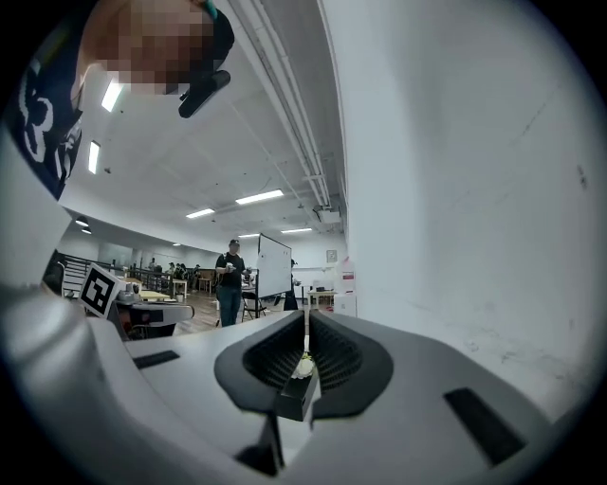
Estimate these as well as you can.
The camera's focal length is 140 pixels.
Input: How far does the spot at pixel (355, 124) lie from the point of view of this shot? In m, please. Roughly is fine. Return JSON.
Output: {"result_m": 0.55}
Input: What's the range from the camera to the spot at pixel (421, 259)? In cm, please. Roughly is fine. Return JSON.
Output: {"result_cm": 17}
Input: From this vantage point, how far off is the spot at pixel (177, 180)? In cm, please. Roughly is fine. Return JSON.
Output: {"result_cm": 289}
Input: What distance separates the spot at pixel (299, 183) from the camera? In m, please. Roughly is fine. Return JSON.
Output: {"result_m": 3.48}
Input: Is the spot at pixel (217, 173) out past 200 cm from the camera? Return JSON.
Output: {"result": true}
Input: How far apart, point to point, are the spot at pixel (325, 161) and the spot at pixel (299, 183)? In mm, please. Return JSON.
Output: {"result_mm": 955}
